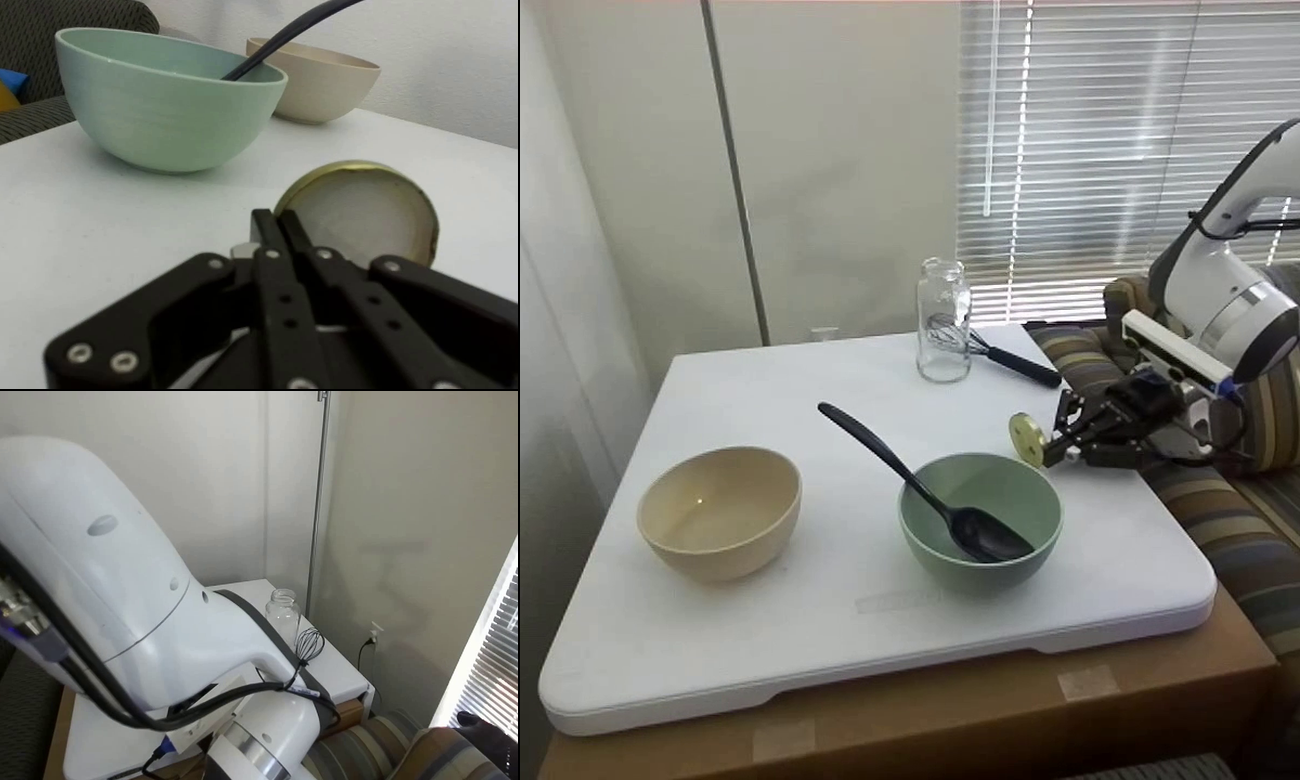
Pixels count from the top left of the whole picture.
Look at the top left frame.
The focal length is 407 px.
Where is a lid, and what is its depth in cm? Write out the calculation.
Pixel: (362, 217)
Endpoints: (296, 181), (437, 244)
Size in pixels = √((437 − 296)² + (244 − 181)²) = 154 px
Physical size ≈ 6.8 cm
Distance from the camera = focal length × physical size ÷ size in pixels = 407 × 6.8 ÷ 154 = 18.0 cm
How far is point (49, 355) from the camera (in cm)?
8.2
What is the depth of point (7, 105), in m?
0.585
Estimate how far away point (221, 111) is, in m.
0.214
